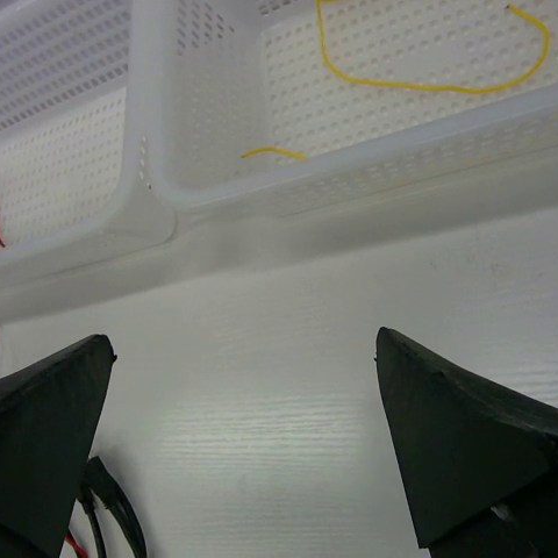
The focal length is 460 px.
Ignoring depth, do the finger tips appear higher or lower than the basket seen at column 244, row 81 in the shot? Lower
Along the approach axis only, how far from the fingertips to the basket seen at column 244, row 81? ~288 mm
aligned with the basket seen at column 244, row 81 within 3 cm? No
